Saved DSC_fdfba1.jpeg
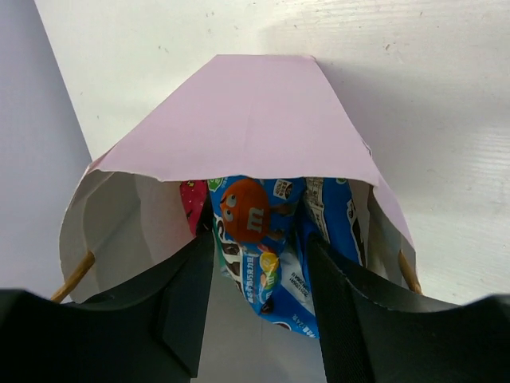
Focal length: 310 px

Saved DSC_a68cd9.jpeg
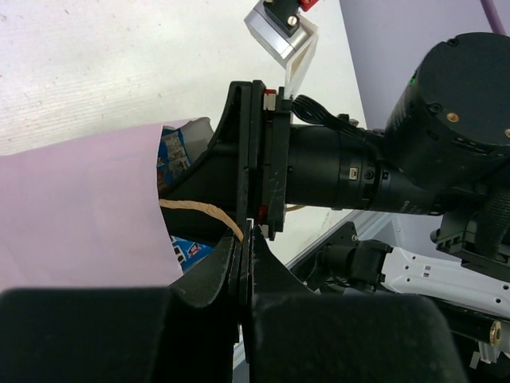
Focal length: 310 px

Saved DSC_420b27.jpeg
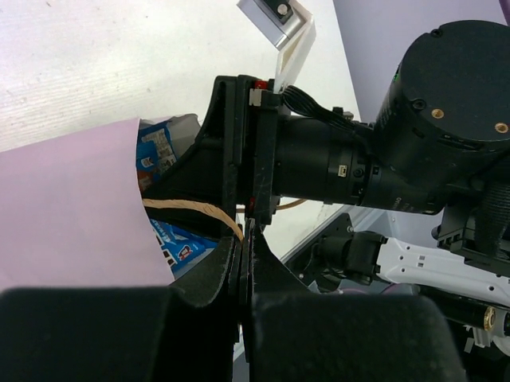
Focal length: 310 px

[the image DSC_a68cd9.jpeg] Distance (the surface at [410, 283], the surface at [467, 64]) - 40.3 centimetres
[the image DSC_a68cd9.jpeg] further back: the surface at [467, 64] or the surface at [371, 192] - The surface at [371, 192]
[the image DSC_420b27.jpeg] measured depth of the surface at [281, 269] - 9.4 centimetres
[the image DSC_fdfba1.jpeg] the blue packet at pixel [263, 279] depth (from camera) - 15.5 centimetres
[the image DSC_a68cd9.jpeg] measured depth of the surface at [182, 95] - 43.0 centimetres
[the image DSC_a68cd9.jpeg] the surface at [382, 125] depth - 72.8 centimetres
